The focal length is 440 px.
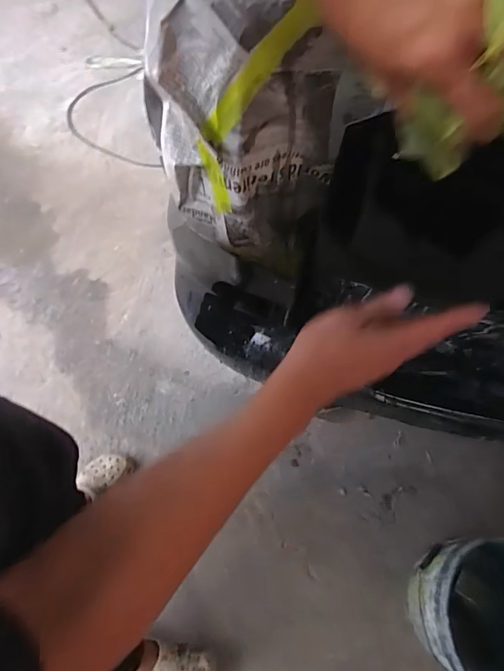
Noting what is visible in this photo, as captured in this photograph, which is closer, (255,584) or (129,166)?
(255,584)

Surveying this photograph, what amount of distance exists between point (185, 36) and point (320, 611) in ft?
4.220

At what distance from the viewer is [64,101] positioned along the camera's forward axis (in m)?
1.789

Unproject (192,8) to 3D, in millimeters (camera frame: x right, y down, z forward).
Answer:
(-39, -221, 282)

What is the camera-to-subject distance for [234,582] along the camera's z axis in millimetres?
1192

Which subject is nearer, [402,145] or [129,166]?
[402,145]

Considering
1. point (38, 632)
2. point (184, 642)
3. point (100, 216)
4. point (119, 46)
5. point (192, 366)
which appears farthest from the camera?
point (119, 46)

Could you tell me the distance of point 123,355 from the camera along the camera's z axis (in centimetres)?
139.1

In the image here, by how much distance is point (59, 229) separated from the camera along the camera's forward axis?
1568 millimetres

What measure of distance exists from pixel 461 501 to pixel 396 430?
243mm

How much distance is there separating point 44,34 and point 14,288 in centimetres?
122.9

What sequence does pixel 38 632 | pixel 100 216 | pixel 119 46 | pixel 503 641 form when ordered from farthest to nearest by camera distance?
pixel 119 46 > pixel 100 216 > pixel 503 641 > pixel 38 632

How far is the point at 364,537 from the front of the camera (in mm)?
1196

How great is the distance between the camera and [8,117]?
176.3cm

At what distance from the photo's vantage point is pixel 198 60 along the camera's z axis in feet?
1.009

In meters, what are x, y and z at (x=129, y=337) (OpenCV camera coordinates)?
(-0.380, -0.002, 1.415)

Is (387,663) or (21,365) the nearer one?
(387,663)

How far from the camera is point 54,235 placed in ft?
5.087

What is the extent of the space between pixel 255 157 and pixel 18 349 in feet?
4.129

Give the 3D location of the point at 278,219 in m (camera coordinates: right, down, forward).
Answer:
(0.029, -0.123, 0.445)

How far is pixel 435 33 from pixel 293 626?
4.344 ft

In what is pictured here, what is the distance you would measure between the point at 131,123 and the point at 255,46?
1704 millimetres

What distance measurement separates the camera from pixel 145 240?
1.558 meters
